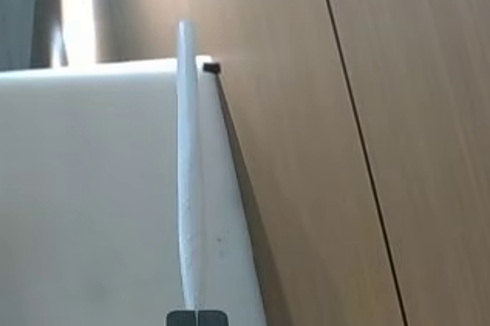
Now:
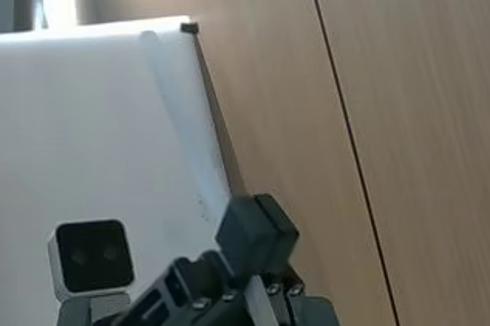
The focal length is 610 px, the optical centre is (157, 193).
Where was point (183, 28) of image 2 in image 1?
[205, 68]
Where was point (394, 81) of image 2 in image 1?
[417, 133]
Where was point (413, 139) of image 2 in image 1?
[435, 191]
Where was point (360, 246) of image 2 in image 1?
[379, 292]
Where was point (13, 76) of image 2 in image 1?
[39, 112]
